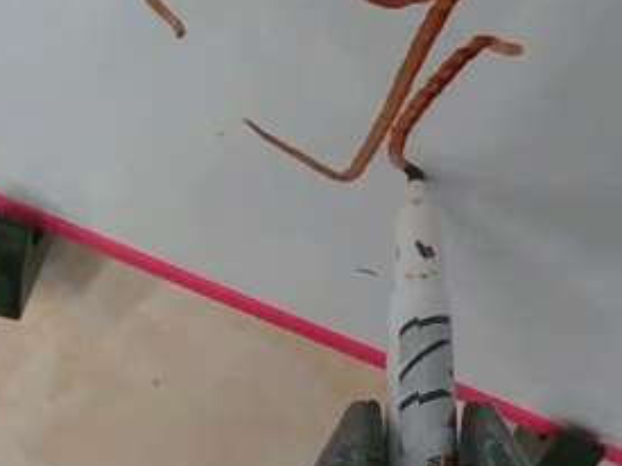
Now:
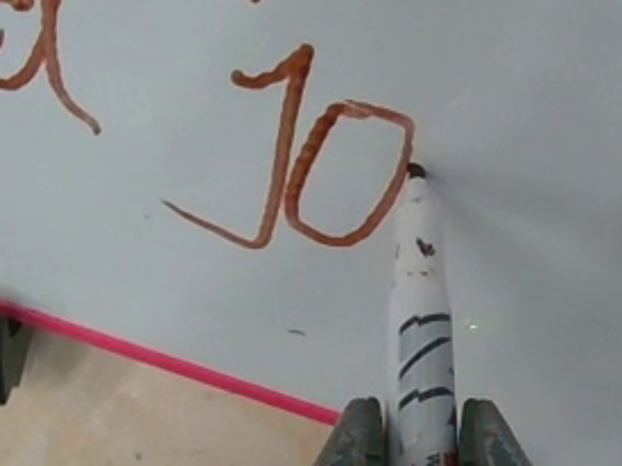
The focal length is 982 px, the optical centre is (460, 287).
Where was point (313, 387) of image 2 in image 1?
[361, 325]
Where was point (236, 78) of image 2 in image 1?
out of view
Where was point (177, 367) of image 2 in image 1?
[216, 294]
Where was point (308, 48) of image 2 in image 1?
out of view
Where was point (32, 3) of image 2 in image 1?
out of view
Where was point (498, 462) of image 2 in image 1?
on the gripper
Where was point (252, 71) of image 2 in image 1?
out of view
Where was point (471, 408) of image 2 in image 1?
on the gripper
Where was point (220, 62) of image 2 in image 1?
out of view
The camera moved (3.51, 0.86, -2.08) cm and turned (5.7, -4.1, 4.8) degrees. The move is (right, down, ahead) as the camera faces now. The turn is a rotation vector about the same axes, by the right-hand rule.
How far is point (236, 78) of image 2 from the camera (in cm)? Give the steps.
Match in image 1: out of view, so can't triangulate
Depth by eye ~ 18.1 cm
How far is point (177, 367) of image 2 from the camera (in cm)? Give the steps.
Match in image 1: (216, 294)
Lens distortion: small
Without the rotation = (216, 294) rotated by (-5.7, 4.1, -4.8) degrees = (294, 409)
Shift in x = 294 - 177 = 117 px
Pixels from centre = 294 - 460 = -166 px
Depth = (focal length * move right - pixels from centre * move ahead) / shift = (982 * 3.51 - (-166) * (-2.08)) / 117 = (3446.82 - 345.28) / 117 = 3101.54 / 117 = 26.5 cm
